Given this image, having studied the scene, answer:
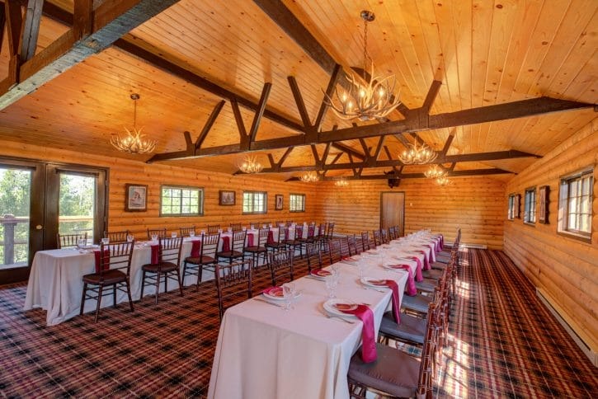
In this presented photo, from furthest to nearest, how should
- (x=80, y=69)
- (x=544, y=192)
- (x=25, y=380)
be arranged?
(x=544, y=192), (x=80, y=69), (x=25, y=380)

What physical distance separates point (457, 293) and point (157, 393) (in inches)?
194

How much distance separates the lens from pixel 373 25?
2652mm

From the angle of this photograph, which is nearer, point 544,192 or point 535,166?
point 544,192

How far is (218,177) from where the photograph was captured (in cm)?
920

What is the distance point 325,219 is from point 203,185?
23.6 ft

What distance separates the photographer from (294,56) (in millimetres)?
3914

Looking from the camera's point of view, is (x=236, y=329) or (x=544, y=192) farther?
(x=544, y=192)

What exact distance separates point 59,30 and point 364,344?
4512 mm

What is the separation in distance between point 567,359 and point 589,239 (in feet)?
4.60

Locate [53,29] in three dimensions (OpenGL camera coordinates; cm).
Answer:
(-281, 194, -318)

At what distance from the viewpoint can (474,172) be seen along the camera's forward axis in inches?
348

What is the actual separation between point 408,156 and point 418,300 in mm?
3299

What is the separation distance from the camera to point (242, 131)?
5215 mm

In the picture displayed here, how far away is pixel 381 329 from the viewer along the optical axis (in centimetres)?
245

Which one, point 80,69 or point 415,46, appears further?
point 80,69

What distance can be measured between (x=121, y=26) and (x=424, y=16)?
2.26m

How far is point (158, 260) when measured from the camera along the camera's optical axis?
4.43 m

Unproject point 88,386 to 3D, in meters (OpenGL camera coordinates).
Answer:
(-1.80, -1.60, -2.38)

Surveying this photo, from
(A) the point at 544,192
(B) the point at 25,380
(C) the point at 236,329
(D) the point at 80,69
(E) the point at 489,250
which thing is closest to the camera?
(C) the point at 236,329

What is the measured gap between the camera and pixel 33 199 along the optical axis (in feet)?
17.5

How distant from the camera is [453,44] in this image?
2.56m

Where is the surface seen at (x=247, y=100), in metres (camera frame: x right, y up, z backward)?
(-0.99, 1.92, -5.39)
